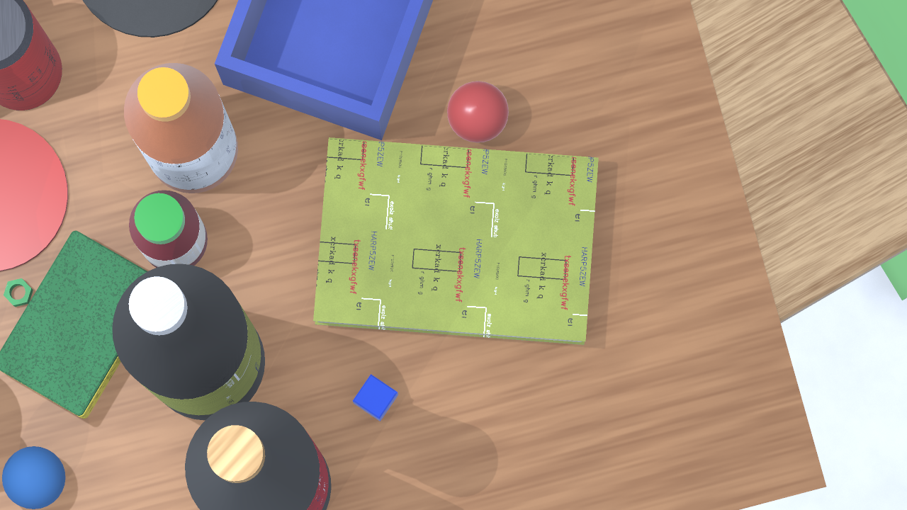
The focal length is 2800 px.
Judging by eye, the book at (456, 241) is 1.80 m from the camera.
Measured point to point, the book at (456, 241) and the bottle at (256, 462) are 0.34 m apart.
In camera coordinates, the bottle at (256, 462) has a depth of 1.50 m.
Judging by eye, the surface at (234, 467) is 1.50 m from the camera.
Taking depth into account, the surface at (306, 20) and the surface at (569, 377) are 0.29 m apart.
The real-world distance between the surface at (234, 467) and the surface at (407, 227) is approximately 0.34 m.
Measured from the camera, the surface at (143, 6) is 1.83 m away.
